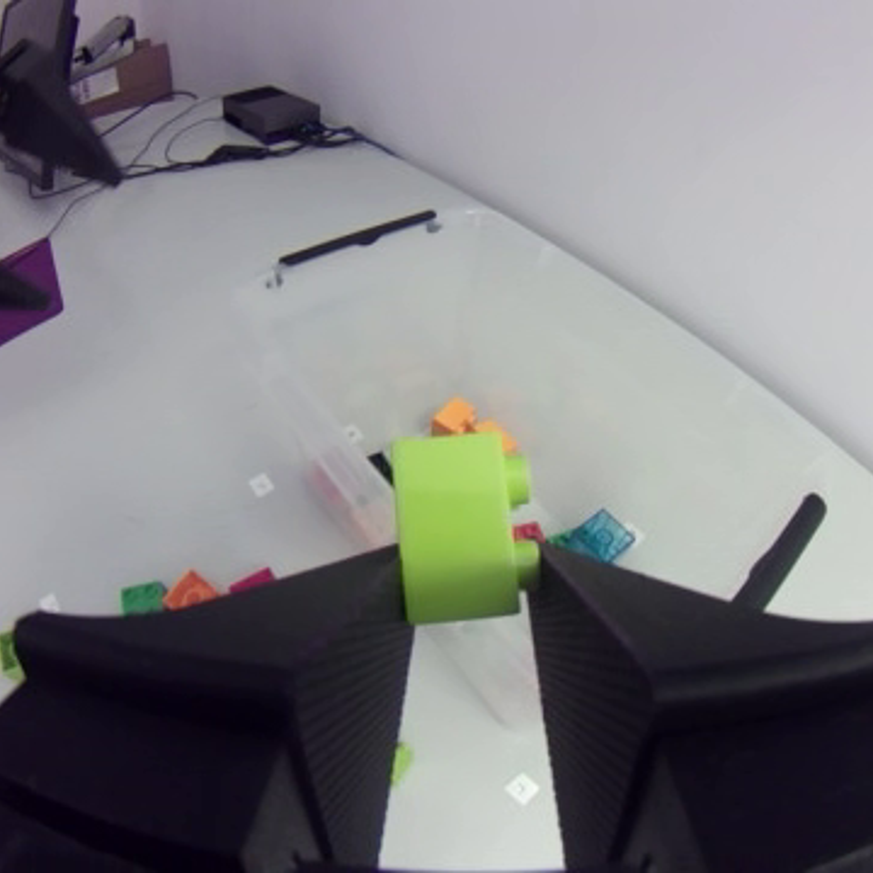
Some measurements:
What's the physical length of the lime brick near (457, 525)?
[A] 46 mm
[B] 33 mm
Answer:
B
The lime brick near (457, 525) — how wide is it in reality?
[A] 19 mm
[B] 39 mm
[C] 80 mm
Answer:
A
